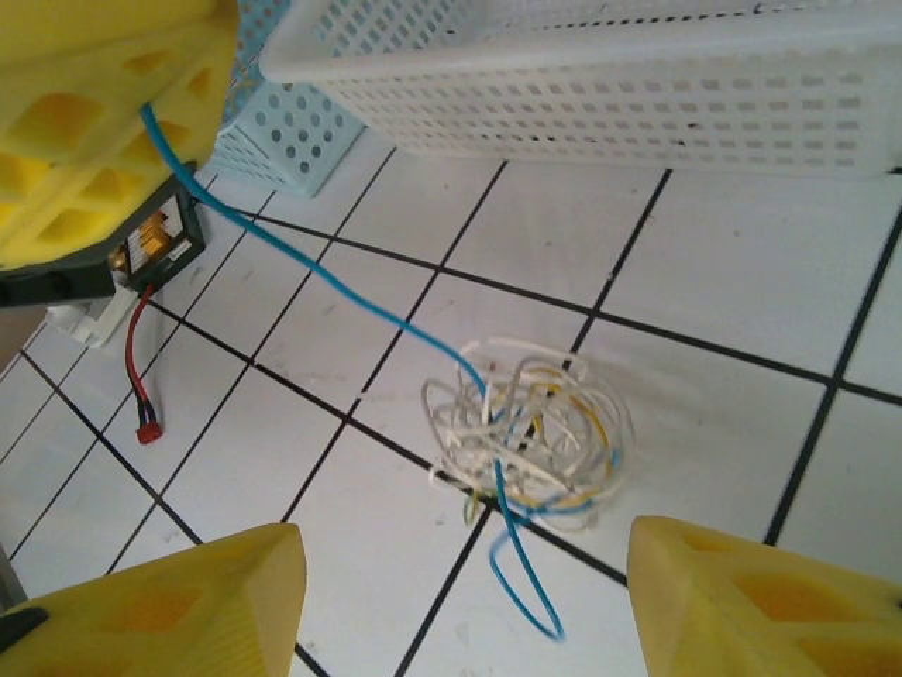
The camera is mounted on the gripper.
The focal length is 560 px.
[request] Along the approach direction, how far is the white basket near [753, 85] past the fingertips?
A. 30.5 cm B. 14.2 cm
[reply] B
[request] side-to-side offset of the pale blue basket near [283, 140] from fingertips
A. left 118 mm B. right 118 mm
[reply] A
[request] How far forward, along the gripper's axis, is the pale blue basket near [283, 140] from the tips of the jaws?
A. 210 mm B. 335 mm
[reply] B
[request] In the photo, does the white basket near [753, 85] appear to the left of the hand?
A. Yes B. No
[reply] B
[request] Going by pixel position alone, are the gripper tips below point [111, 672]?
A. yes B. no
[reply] B
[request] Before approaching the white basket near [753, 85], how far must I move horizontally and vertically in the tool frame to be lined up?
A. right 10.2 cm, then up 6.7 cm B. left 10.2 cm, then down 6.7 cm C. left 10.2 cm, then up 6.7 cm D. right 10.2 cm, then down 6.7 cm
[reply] A
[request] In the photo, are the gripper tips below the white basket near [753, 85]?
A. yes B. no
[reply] A
